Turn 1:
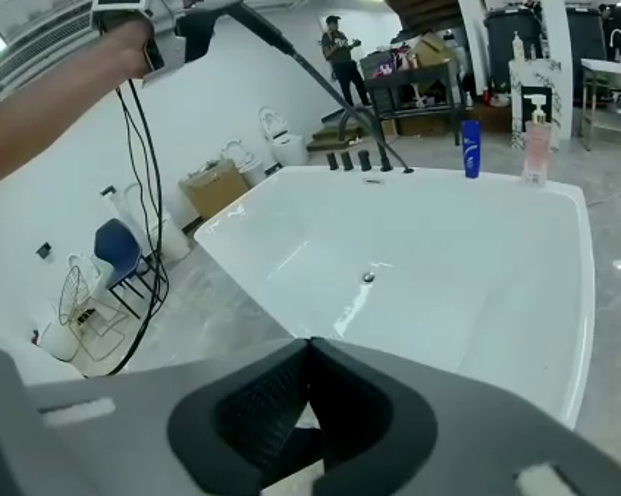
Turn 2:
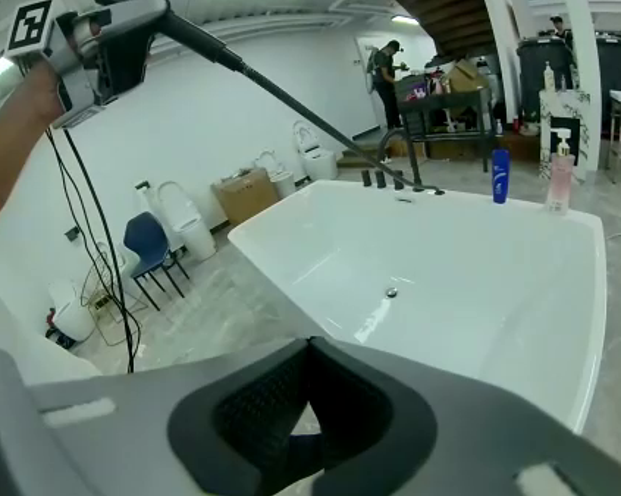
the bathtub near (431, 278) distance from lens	0.98 m
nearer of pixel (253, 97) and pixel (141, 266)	Pixel (141, 266)
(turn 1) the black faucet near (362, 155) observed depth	0.90 m
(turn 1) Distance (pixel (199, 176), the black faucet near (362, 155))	2.21 m
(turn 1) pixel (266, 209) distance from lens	1.34 m
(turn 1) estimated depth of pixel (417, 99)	2.14 m
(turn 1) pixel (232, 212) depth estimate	1.23 m
